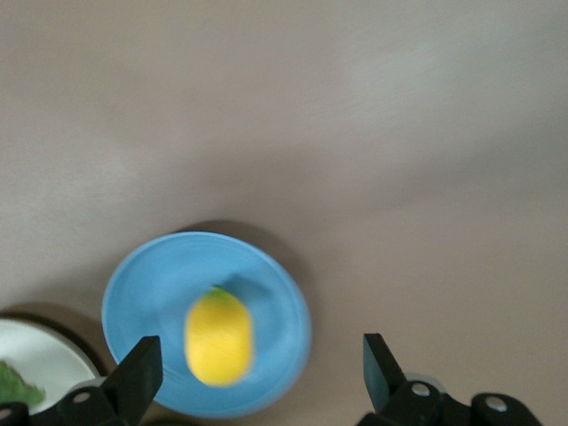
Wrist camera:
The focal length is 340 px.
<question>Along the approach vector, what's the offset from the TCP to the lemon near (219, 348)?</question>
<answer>0.123m</answer>
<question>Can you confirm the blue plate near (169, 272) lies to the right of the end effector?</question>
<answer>no</answer>
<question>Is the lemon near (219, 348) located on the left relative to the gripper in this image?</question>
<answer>yes</answer>
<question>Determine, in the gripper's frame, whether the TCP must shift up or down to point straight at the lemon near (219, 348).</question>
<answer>down</answer>
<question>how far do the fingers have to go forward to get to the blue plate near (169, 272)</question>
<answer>0.172m</answer>
